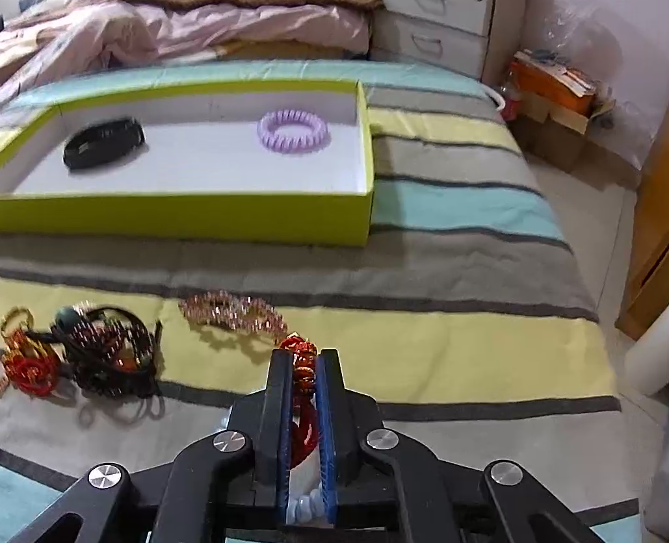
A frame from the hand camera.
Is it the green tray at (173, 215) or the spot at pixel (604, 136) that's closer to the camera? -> the green tray at (173, 215)
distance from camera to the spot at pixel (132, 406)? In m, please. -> 0.142 m
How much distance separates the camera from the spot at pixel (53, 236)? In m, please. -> 0.205 m
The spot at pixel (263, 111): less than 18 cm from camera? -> no
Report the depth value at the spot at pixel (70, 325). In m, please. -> 0.147 m
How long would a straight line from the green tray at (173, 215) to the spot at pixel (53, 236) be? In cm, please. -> 9.5 cm
